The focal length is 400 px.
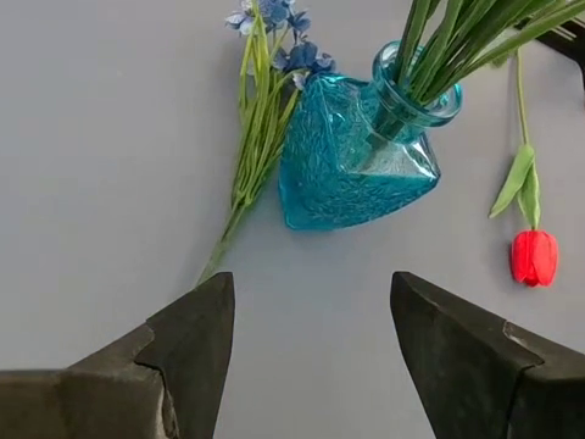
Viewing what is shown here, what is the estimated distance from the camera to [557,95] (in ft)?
1.65

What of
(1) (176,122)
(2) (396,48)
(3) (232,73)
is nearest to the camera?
(2) (396,48)

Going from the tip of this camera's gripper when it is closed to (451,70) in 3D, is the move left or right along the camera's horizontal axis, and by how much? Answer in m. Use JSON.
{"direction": "right", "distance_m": 0.060}

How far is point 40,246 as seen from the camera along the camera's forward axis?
20.8 cm

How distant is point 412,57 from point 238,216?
0.14 m

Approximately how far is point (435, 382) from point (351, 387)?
0.17 m

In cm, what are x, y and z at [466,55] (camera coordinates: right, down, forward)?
(6.9, -6.5, 15.9)

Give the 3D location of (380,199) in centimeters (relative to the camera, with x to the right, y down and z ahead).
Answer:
(4.8, -1.1, 22.0)

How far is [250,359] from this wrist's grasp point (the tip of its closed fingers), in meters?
0.14

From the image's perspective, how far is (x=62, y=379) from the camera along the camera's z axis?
3.5 cm

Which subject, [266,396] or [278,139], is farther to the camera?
[278,139]

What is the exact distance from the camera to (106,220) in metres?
0.23

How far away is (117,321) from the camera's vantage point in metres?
0.21

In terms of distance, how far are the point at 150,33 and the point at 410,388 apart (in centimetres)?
31.5

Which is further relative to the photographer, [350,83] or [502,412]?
[350,83]

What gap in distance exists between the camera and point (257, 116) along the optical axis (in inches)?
10.77

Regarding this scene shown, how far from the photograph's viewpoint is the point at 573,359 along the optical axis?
0.06 meters

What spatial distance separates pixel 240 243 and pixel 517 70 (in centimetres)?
43.4

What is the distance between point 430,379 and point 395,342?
194 millimetres

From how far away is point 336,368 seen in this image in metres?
0.24

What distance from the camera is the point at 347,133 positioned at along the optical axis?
0.20 metres

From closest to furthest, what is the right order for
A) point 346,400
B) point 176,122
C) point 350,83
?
point 350,83 → point 346,400 → point 176,122

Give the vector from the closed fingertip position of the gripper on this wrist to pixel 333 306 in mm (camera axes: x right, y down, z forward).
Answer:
(21, 37, 152)

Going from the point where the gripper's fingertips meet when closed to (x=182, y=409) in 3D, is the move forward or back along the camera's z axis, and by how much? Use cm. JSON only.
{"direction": "back", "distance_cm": 4.4}

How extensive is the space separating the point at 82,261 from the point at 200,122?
12.5 centimetres

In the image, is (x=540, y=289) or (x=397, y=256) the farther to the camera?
(x=540, y=289)

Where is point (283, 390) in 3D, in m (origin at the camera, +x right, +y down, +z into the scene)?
(-0.006, 0.099, 0.227)
